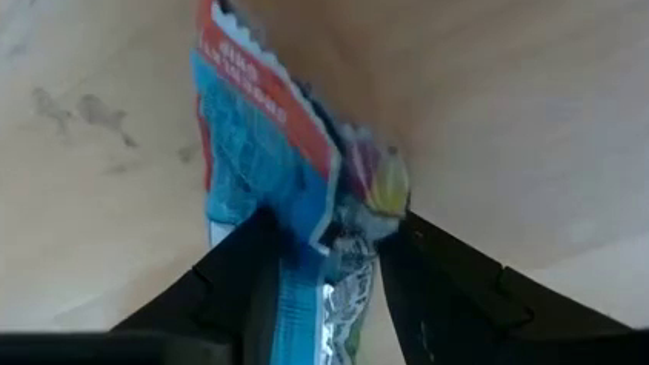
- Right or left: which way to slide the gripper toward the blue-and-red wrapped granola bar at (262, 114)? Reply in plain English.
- Measured against the claw, the blue-and-red wrapped granola bar at (262, 114) lies left.
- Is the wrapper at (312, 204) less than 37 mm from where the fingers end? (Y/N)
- Y
